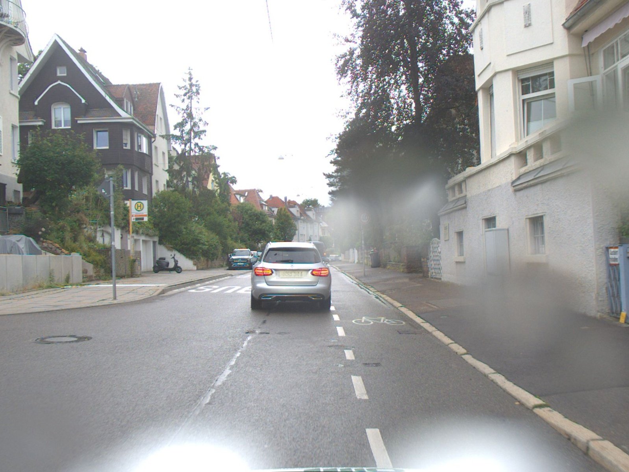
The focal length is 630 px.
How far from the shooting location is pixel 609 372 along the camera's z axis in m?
6.48

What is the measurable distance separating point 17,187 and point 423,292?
2160 centimetres

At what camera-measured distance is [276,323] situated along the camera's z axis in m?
12.2

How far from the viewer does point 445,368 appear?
7.48m

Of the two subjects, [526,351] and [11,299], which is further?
[11,299]

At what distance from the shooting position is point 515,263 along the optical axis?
13457 mm

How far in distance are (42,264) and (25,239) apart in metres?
2.17

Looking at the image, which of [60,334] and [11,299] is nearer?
[60,334]

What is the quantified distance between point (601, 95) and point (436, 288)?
690cm

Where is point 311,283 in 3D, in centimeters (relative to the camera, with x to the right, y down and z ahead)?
(-5, 93, 1299)

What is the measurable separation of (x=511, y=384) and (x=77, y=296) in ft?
44.8

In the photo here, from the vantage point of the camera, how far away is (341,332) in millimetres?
10250

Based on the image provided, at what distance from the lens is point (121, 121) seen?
49669 millimetres

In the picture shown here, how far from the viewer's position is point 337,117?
22155mm

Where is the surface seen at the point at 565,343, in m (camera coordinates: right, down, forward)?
(3.16, 1.29, 7.99)

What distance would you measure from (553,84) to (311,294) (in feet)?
22.1

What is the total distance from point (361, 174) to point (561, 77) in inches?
429

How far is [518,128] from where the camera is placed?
14.3m

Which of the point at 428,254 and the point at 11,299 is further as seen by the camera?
the point at 428,254

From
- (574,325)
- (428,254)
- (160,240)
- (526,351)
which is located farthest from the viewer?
(160,240)

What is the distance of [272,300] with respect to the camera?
1312 cm

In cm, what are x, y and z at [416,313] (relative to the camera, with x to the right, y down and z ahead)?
(204, 148, 1273)

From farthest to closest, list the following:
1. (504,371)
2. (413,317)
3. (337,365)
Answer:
(413,317) > (337,365) > (504,371)
